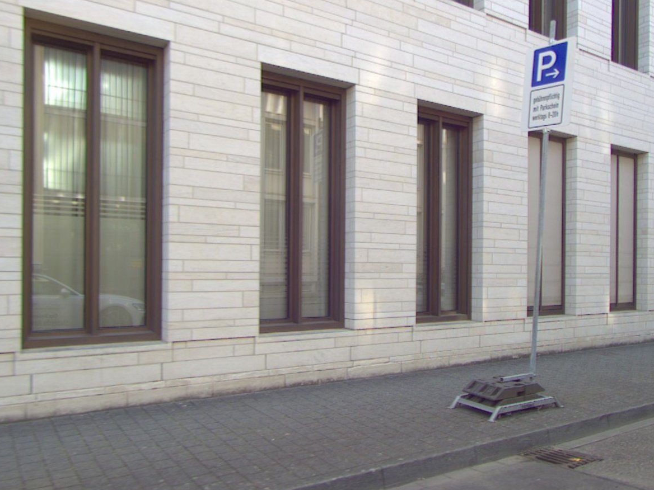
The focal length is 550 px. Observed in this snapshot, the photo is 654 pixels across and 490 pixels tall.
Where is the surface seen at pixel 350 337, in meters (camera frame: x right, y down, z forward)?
(0.31, 1.13, 7.00)

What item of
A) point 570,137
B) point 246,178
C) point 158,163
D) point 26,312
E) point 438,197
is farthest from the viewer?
point 570,137

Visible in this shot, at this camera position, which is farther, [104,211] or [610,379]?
[610,379]

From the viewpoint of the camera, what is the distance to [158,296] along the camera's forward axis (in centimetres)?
577

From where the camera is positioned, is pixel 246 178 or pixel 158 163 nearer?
pixel 158 163

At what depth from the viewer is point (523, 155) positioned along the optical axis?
9.33 m

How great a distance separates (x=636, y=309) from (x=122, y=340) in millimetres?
9837

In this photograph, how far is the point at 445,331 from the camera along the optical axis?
792 centimetres

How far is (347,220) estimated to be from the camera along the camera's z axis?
7.08m

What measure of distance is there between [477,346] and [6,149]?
21.6 feet

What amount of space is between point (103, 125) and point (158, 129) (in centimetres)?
66

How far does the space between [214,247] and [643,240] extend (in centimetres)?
909

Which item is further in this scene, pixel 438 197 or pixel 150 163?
pixel 438 197

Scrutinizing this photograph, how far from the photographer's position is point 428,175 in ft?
27.0

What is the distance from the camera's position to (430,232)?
27.1 ft

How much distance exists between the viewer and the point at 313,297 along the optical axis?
737 cm

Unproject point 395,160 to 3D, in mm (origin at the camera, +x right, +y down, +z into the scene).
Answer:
(911, -1087, 7443)

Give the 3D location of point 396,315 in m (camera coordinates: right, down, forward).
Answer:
(0.94, 0.92, 7.42)

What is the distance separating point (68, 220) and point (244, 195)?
6.05 feet

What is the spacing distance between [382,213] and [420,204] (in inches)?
49.9

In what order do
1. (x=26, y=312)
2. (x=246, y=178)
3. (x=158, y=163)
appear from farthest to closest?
1. (x=246, y=178)
2. (x=158, y=163)
3. (x=26, y=312)

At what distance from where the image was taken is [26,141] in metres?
5.26

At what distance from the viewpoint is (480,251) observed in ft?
27.6
